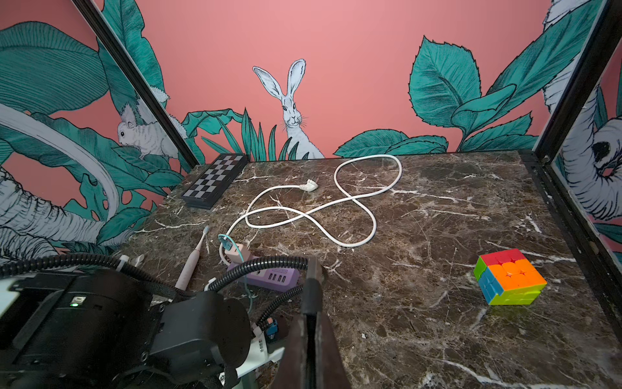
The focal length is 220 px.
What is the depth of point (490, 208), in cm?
46.0
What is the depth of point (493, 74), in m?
0.49
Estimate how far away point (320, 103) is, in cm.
64.7
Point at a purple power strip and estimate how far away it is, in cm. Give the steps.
Pixel: (279, 280)
Edges: (247, 278), (297, 280)
Apparent span = sqrt((297 - 247)^2 + (280 - 278)^2) = 50 px
True span: about 10.6 cm
Depth = focal length * true span / apparent span = 220 * 10.6 / 50 = 46.6 cm
